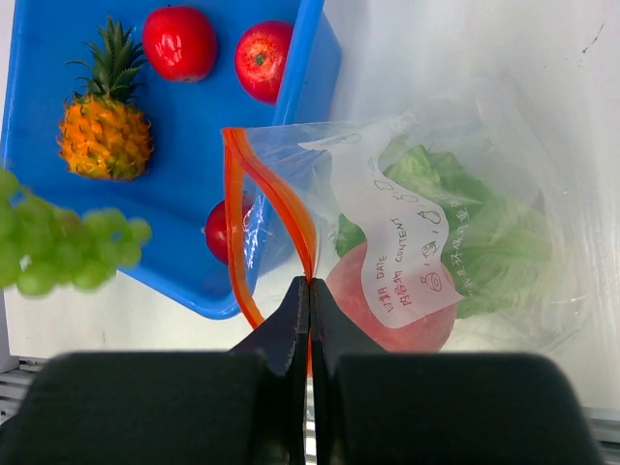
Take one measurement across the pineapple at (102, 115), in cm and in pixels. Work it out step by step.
Physical size ≈ 16.4 cm
Endpoints: (97, 46), (108, 179)
Apparent size = √((108 - 97)² + (179 - 46)²) = 133 px
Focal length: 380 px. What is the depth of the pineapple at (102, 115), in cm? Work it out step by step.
Depth = focal length · physical size / apparent size = 380 · 16.4 / 133 = 46.9 cm
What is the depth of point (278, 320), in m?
0.099
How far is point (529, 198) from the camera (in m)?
0.324
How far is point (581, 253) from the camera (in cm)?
30.9
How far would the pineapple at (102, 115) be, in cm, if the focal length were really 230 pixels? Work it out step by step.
Depth = focal length · physical size / apparent size = 230 · 16.4 / 133 = 28.4 cm
